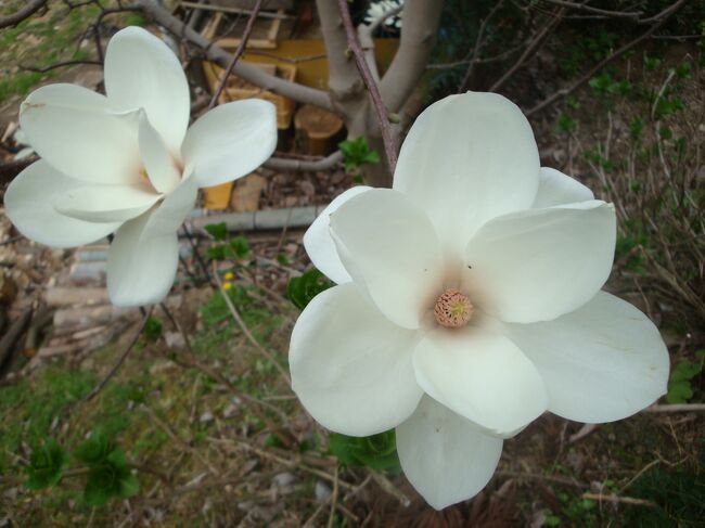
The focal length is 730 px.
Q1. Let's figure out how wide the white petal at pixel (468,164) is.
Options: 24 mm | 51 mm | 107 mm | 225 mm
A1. 51 mm

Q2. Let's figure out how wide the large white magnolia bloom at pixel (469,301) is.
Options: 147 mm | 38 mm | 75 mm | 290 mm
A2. 147 mm

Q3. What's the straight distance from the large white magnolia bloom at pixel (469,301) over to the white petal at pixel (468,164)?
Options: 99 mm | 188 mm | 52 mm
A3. 52 mm

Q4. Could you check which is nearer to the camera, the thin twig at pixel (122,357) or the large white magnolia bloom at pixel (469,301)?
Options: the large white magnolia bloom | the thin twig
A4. the large white magnolia bloom

